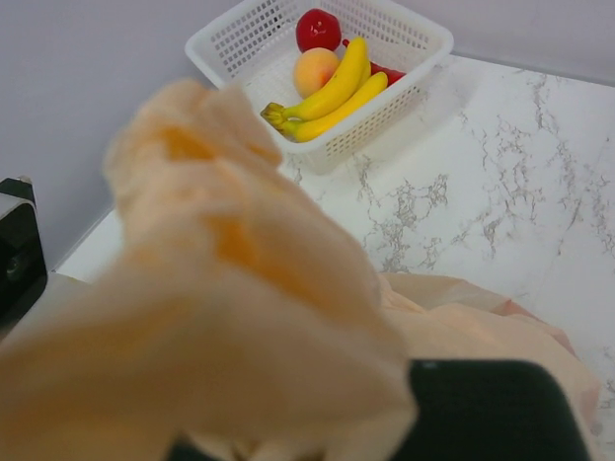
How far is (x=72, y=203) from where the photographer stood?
0.64 m

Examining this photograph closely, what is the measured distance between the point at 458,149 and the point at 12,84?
1.976 feet

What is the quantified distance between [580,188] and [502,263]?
0.449ft

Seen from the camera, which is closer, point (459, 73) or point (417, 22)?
point (417, 22)

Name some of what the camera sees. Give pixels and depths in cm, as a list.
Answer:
- basket (371, 114): 45.3 cm

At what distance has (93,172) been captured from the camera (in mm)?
645

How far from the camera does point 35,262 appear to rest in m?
0.12

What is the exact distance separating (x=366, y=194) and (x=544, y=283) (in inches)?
9.07

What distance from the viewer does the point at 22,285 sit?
0.12 metres

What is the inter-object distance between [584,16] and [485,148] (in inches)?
7.76

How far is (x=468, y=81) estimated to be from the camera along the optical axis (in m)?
0.58

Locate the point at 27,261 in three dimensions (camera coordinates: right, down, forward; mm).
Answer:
(-88, 10, 119)

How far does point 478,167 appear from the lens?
1.643 feet

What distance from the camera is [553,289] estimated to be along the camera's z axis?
15.98 inches

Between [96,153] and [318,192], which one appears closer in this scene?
[318,192]

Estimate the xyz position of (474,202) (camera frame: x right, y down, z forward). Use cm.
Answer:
(20.6, -3.4, 47.7)

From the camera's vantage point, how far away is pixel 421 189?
0.51 metres

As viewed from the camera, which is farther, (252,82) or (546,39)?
(252,82)
